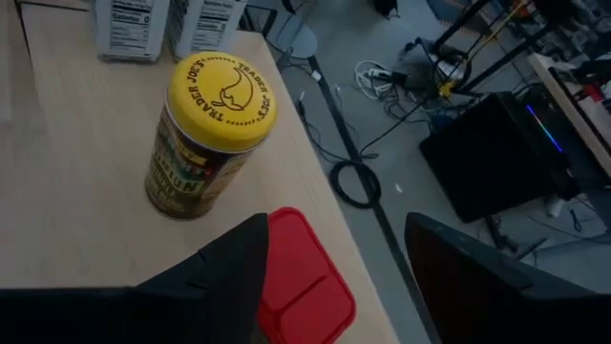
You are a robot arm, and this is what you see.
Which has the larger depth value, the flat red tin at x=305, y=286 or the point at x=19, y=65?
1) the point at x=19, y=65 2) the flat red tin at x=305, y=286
1
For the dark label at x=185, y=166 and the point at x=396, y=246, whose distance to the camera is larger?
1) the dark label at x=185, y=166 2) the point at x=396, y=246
2
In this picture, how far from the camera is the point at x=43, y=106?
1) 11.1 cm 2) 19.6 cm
2
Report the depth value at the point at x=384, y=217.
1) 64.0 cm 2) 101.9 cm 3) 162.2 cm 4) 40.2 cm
3
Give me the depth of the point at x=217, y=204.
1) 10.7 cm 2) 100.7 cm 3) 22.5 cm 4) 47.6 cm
3
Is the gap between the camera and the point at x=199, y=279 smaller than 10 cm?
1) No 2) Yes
2
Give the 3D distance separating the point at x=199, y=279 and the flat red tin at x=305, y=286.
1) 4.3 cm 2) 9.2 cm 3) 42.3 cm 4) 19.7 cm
2
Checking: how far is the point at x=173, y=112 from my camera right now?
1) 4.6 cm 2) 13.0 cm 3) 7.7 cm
2
